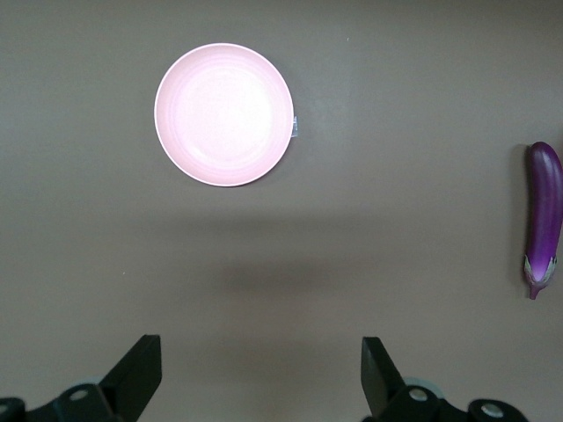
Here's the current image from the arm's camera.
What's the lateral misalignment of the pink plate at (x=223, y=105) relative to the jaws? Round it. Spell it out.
Eight centimetres to the left.
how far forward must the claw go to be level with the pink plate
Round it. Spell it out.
Thirty-five centimetres.
